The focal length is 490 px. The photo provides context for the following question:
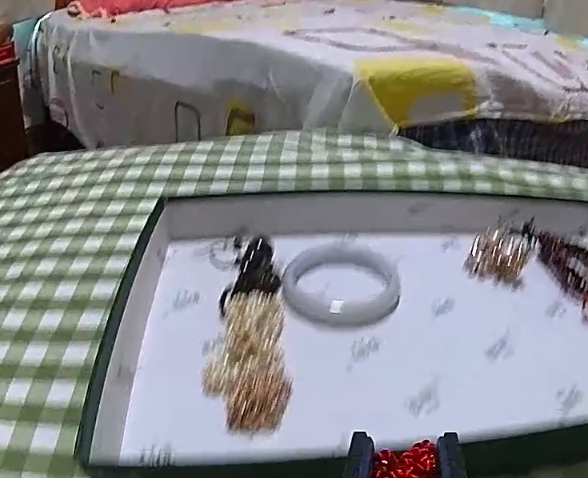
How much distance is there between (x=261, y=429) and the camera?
20.5cm

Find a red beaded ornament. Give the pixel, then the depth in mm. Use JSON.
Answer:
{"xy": [403, 473], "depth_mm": 108}

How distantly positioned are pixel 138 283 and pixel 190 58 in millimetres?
678

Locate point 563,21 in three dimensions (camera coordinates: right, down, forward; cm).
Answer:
(93.4, -86.6, 152.5)

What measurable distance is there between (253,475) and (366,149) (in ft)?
1.368

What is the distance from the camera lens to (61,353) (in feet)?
0.823

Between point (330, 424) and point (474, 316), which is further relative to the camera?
point (474, 316)

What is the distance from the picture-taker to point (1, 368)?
0.241 metres

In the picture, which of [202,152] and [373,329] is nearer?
[373,329]

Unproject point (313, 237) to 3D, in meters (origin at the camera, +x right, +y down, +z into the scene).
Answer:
(0.013, -0.001, 0.345)

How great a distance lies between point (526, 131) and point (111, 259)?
2.458ft

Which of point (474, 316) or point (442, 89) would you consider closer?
point (474, 316)

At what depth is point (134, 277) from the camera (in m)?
0.262

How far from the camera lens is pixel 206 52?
794 millimetres

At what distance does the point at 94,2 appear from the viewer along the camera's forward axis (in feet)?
6.003

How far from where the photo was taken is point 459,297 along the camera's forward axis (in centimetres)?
28.4

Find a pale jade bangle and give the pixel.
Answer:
[342, 292]

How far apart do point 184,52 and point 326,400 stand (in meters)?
0.794

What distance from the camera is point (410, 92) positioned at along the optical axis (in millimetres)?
606
